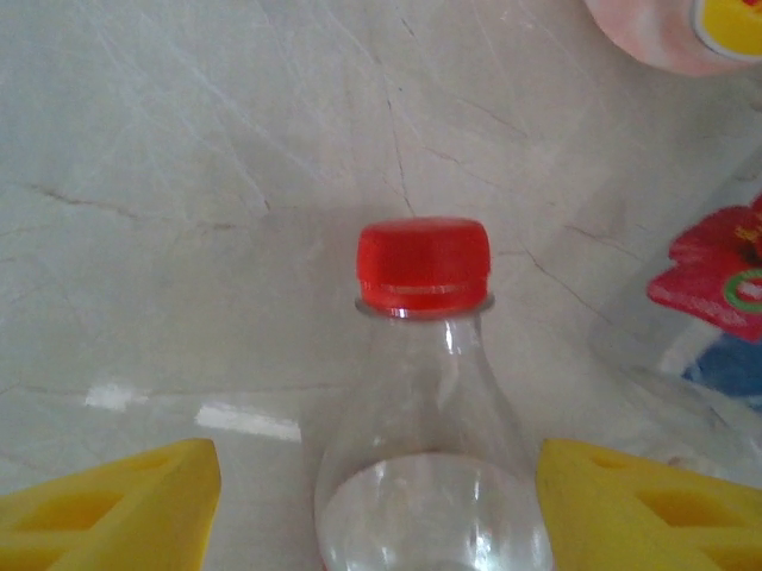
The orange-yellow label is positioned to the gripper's right.
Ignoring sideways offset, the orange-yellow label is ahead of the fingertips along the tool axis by 1.8 inches.
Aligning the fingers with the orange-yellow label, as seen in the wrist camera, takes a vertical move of 3.1 inches up.
